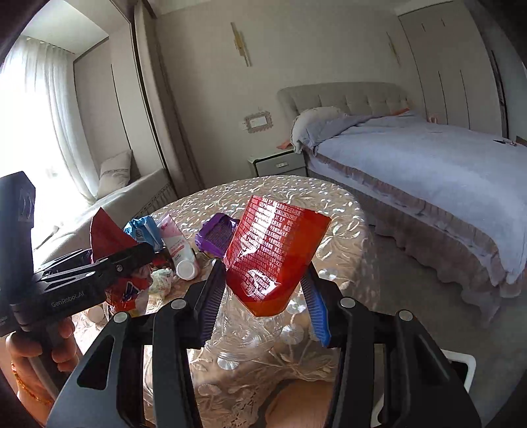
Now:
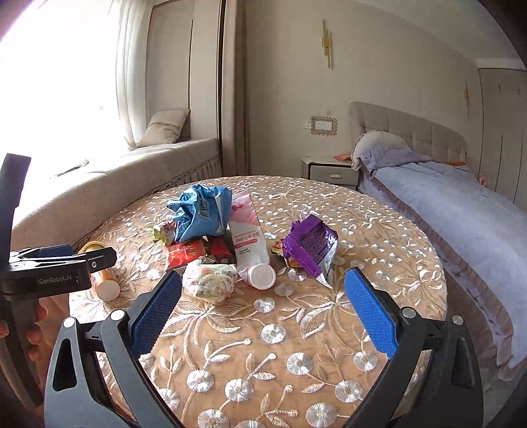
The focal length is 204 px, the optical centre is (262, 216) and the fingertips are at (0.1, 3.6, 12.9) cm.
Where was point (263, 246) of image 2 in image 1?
[189, 248]
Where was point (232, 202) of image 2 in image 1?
[159, 224]
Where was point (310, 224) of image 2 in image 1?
[214, 221]
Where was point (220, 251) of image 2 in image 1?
[160, 262]
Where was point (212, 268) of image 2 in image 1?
[154, 273]
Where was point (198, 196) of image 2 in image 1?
[133, 228]
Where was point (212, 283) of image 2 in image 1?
[153, 283]
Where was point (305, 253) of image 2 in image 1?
[210, 244]
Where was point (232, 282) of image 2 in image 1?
[168, 280]
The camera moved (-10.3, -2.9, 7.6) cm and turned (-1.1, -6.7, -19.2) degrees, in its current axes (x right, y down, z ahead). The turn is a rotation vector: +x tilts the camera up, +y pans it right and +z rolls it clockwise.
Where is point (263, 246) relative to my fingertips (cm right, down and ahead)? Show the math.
Same point in image 1: (189, 248)
Lens distortion: too large to triangulate
Depth by eye ≈ 27.8 cm
Right of the camera = (x - centre x) * depth / focal length = (263 - 262) * 27.8 / 204 = 0.1 cm
Down from the camera = (y - centre y) * depth / focal length = (246 - 216) * 27.8 / 204 = 4.1 cm
Offset = (right, down, depth) - fingertips = (0.1, 4.1, 27.8) - (0.1, 3.6, 12.9) = (0.0, 0.5, 14.9) cm
Between the fingers? no
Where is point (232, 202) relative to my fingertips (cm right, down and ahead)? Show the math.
Same point in image 1: (159, 224)
Lens distortion: too large to triangulate
Depth by eye ≈ 30.0 cm
Right of the camera = (x - centre x) * depth / focal length = (232 - 262) * 30.0 / 204 = -4.4 cm
Down from the camera = (y - centre y) * depth / focal length = (202 - 216) * 30.0 / 204 = -2.1 cm
Offset = (right, down, depth) - fingertips = (-4.4, -2.1, 30.0) - (0.1, 3.6, 12.9) = (-4.5, -5.7, 17.1) cm
Between the fingers? no
